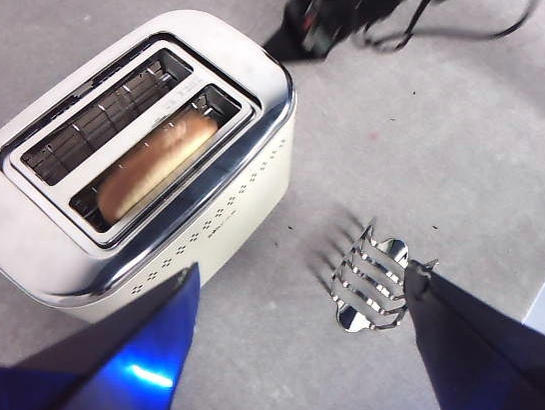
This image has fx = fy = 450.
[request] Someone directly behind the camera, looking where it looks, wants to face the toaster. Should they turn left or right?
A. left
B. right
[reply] A
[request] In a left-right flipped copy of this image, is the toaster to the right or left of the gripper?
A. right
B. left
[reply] A
